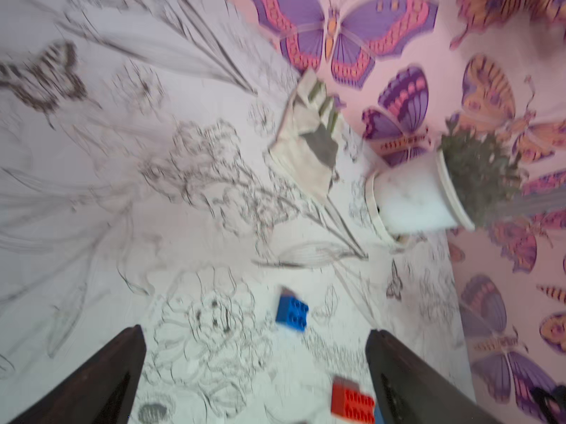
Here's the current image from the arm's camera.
| the small blue square brick near 293,310 along-axis distance ahead of gripper (centimetres) | 14.2 |
| left or right from the fingertips to the small blue square brick near 293,310 | right |
